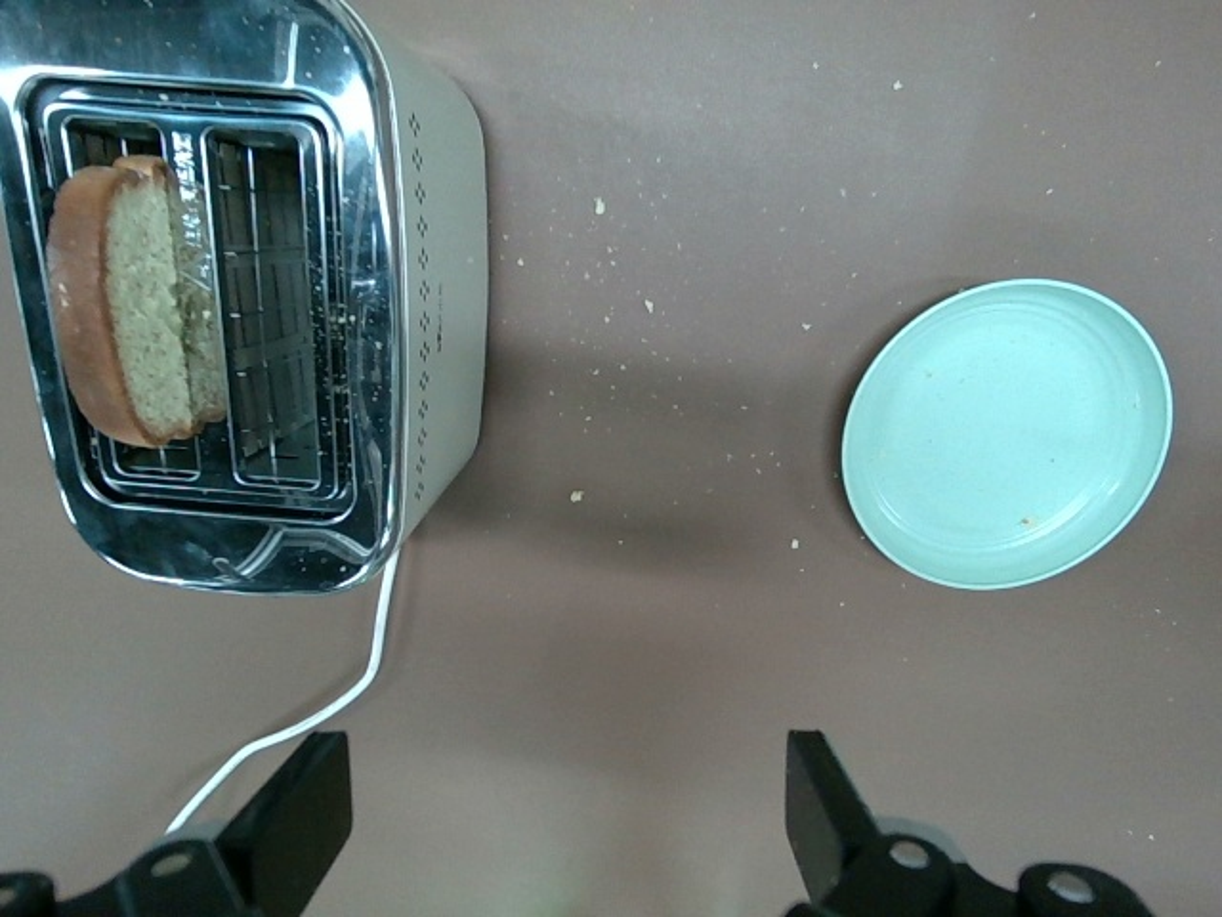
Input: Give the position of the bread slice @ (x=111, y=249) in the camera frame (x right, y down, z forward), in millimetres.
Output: [-169, -72, 244]
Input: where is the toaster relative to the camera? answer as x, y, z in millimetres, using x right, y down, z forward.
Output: [-106, -113, 267]
